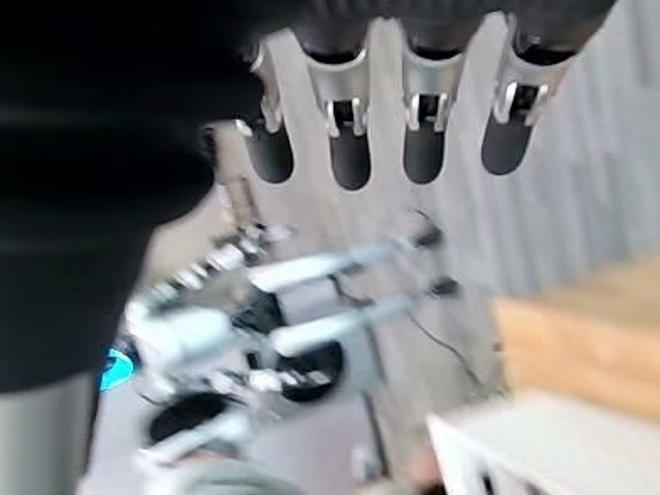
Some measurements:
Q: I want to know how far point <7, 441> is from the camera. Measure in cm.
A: 7.5 centimetres.
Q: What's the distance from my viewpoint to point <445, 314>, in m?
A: 1.649 metres.
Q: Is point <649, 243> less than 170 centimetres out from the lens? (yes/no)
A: Yes.
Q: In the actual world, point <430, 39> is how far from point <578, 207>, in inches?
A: 39.6 inches.
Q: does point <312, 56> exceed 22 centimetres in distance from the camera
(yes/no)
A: No.
